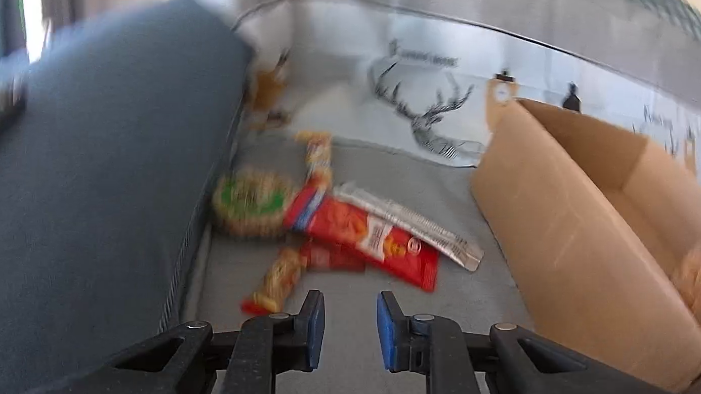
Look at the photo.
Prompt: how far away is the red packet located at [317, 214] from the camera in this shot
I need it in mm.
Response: 336

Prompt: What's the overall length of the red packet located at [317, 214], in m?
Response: 0.146

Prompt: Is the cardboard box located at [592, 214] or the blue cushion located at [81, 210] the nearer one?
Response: blue cushion

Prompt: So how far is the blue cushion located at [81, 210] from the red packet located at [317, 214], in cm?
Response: 22.4

